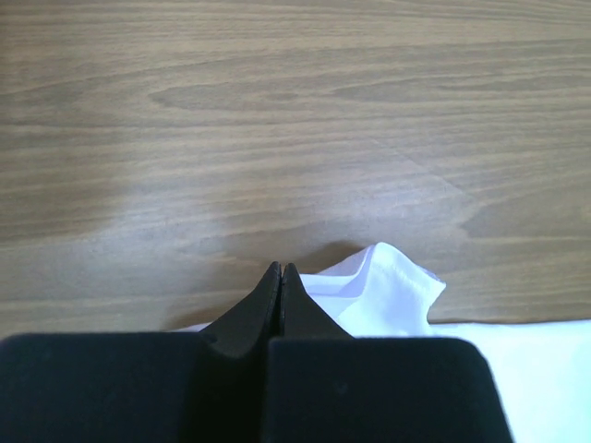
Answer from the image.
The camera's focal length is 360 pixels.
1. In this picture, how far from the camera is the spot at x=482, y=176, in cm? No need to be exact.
~25 cm.
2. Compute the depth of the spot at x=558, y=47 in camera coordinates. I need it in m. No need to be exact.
~0.26 m.
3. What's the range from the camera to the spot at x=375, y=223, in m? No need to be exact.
~0.24 m.
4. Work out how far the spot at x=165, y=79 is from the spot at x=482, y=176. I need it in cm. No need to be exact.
~22 cm.
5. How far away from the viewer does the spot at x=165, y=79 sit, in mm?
~218 mm.
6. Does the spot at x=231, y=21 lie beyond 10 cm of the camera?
Yes.
